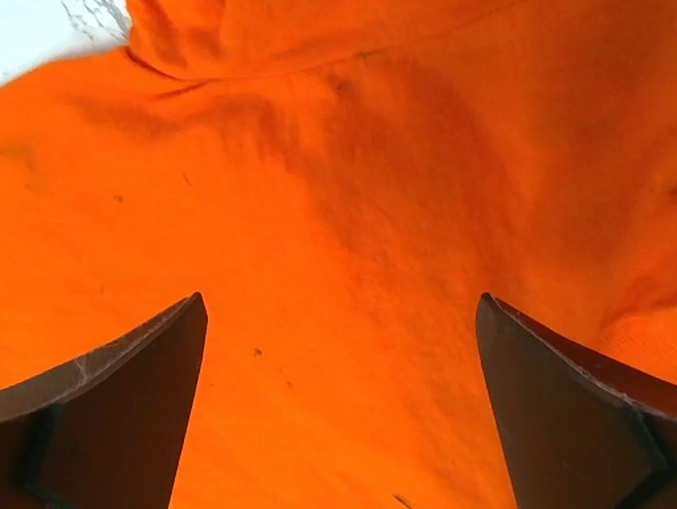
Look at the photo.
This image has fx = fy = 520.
Input: Say the depth of the spot at (262, 317). Use a full sentence.
Output: In this image, the depth of the spot at (262, 317) is roughly 9.3 inches.
Input: Does the camera see the spot at (449, 341) from a shorter distance than the spot at (45, 477)?
Output: No.
Input: How far does the spot at (425, 289) lie from the point of view of this shot? Use a full sentence.
Output: From the lens, the spot at (425, 289) is about 7.9 inches away.
Input: Give an estimate of the distance between the spot at (425, 289) and the spot at (74, 24). Use a full sentence.
Output: The segment joining the spot at (425, 289) and the spot at (74, 24) has a length of 6.8 inches.
